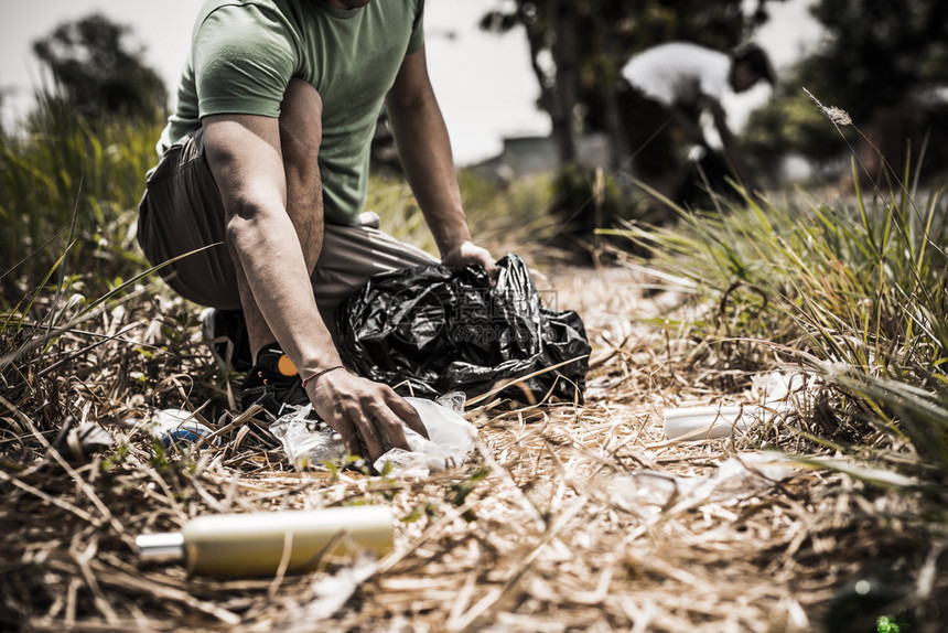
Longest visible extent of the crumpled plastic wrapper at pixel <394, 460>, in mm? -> About 234mm.
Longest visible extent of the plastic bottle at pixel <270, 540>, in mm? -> About 232mm.
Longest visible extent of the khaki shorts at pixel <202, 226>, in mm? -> About 457mm.
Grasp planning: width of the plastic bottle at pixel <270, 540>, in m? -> It measures about 0.057m.
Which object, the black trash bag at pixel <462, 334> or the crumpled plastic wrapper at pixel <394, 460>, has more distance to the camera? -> I'd go with the black trash bag.
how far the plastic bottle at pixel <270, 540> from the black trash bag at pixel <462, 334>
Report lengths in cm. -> Just about 59.3cm.
